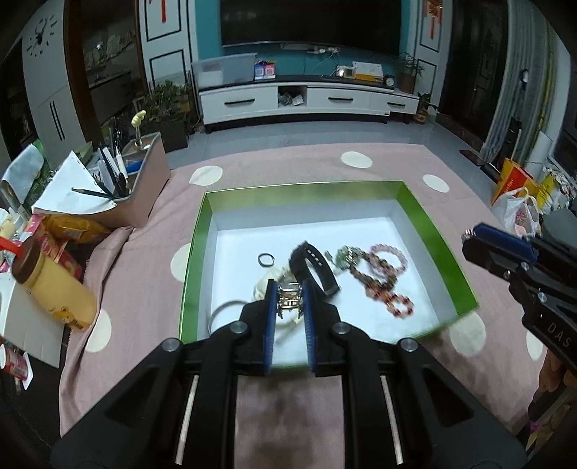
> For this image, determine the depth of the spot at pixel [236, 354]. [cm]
6.9
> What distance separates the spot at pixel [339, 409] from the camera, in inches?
6.2
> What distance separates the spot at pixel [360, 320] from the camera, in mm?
221
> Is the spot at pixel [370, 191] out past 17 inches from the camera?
nope
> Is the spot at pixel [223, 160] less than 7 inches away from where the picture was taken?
nope
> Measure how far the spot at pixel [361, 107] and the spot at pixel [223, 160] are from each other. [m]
1.733
